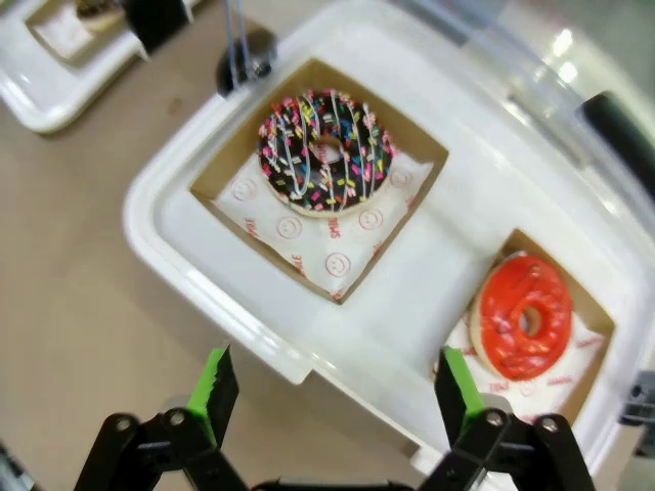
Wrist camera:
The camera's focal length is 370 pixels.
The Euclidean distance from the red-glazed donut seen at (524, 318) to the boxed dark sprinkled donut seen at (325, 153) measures 191 mm.
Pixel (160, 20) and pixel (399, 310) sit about 321 mm from each other.
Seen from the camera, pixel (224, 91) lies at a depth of 245 mm.
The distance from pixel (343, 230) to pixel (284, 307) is 70 mm.
